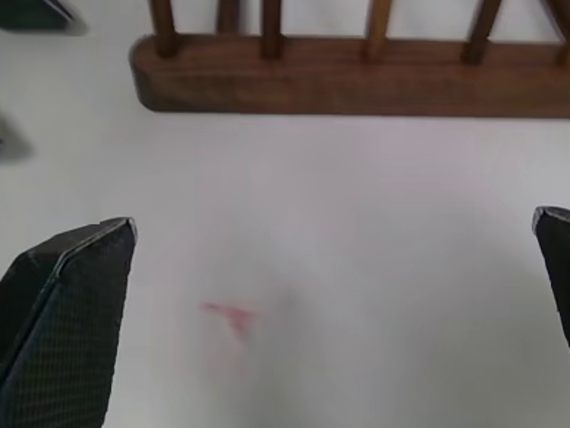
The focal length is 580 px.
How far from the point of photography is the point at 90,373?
3.09 inches

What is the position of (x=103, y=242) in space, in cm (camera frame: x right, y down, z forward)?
(-2.7, 0.4, 8.6)

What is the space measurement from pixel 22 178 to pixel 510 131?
18.1 cm

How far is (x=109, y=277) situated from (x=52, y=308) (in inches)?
0.83

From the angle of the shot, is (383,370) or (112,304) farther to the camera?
(383,370)

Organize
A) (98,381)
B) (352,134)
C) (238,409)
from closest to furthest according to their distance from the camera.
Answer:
(98,381)
(238,409)
(352,134)

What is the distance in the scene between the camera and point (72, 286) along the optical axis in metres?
0.073

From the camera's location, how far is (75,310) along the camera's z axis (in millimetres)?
74

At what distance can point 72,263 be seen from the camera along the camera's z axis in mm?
74

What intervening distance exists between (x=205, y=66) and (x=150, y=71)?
0.020m

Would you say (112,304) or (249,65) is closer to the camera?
(112,304)

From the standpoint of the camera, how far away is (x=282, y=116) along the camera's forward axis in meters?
0.227

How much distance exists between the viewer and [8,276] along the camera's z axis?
0.231ft

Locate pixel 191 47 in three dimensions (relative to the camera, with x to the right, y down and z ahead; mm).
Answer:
(-35, -61, 211)

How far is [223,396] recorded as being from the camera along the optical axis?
158 mm

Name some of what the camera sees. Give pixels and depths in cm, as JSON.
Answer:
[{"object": "rack", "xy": [405, 76], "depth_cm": 21.1}]

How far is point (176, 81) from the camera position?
20.8 cm

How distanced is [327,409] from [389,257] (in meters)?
0.053
